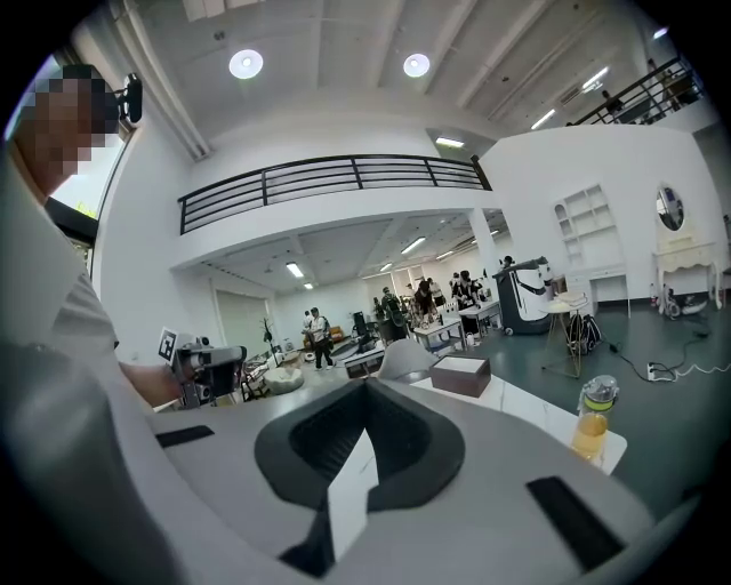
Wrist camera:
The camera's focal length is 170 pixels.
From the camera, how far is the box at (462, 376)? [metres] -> ~0.52m
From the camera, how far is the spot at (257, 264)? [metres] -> ~3.47m
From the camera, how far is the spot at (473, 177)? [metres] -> ~3.19m
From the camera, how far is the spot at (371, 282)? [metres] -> ~6.23m
